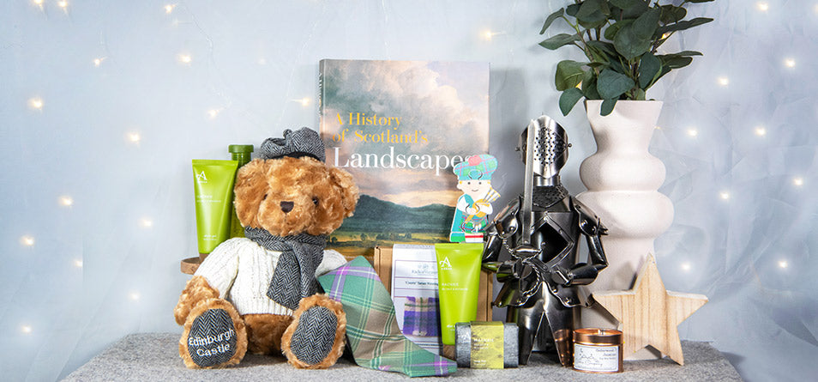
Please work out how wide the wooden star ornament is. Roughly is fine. 137 mm
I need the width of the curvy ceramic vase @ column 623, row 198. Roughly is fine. 122 mm
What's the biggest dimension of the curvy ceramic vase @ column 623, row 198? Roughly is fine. 339 mm
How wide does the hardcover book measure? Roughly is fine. 236 mm
